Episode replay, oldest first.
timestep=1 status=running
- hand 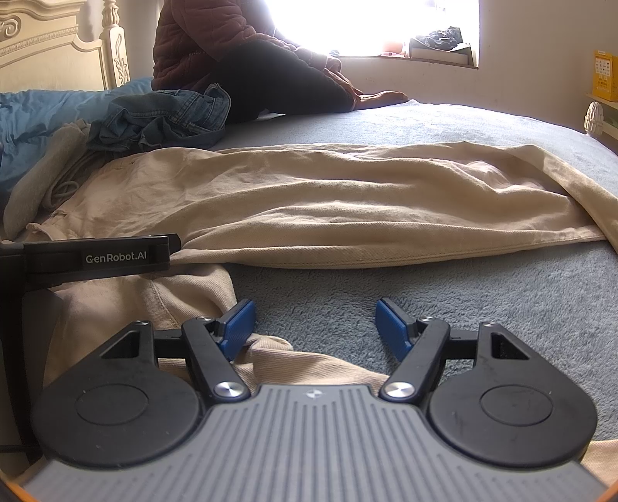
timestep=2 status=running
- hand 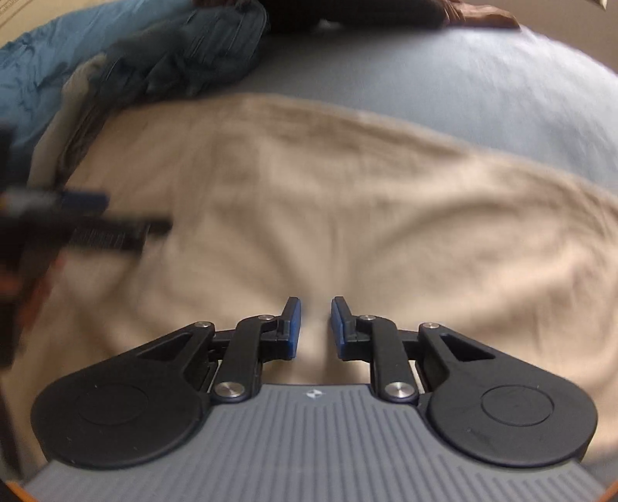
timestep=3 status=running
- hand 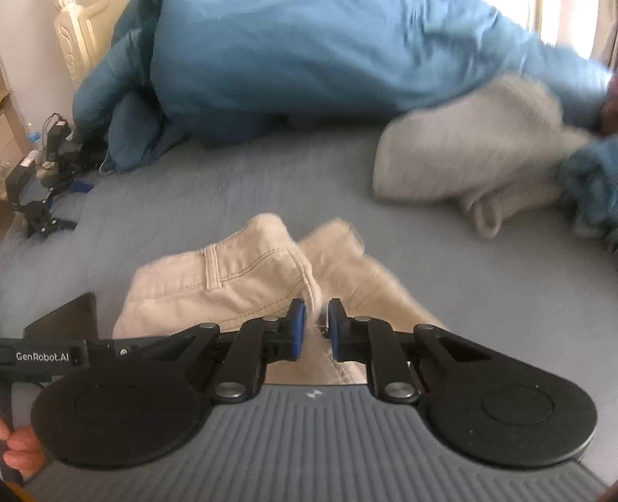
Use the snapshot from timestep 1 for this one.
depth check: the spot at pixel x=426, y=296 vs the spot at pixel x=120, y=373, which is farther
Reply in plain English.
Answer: It's the spot at pixel x=426, y=296.
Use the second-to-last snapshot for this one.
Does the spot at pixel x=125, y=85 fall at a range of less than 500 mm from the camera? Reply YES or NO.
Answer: YES
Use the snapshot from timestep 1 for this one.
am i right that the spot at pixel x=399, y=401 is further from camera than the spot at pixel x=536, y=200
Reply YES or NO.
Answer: NO
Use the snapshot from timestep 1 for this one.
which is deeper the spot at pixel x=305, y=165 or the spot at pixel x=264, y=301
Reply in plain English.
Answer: The spot at pixel x=305, y=165.
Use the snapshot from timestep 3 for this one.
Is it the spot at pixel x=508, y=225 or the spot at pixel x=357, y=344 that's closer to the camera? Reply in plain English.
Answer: The spot at pixel x=357, y=344 is nearer the lens.
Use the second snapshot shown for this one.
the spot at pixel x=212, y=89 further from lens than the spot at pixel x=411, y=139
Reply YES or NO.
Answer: YES
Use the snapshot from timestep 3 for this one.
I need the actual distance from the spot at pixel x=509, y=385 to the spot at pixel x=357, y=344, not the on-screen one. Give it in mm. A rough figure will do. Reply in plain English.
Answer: Somewhere around 54 mm.
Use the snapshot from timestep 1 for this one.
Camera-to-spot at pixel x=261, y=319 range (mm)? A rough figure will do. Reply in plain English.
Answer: About 161 mm.
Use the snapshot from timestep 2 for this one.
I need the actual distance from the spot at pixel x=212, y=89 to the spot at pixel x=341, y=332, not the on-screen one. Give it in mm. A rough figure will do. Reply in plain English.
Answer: I get 347 mm.
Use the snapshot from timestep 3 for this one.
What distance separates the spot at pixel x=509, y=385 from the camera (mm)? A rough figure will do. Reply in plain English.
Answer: Somewhere near 53 mm.
